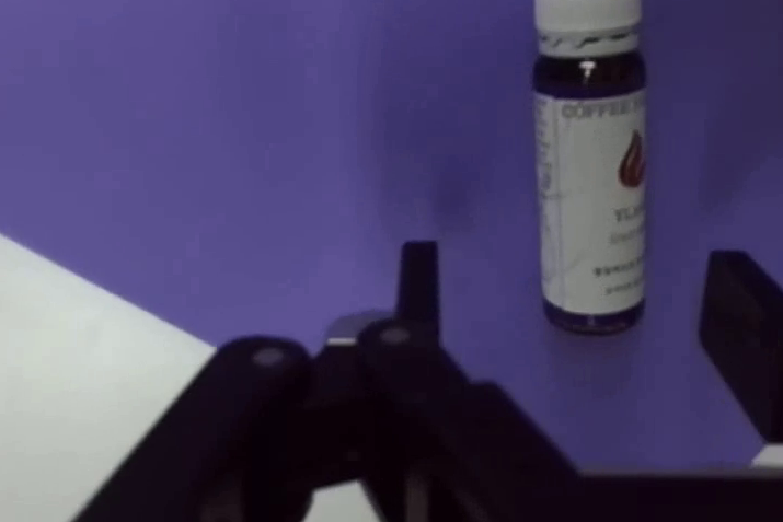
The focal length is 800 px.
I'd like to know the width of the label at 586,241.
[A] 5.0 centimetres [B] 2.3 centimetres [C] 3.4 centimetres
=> [B]
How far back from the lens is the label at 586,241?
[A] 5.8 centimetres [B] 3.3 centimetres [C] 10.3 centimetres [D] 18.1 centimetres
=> [D]
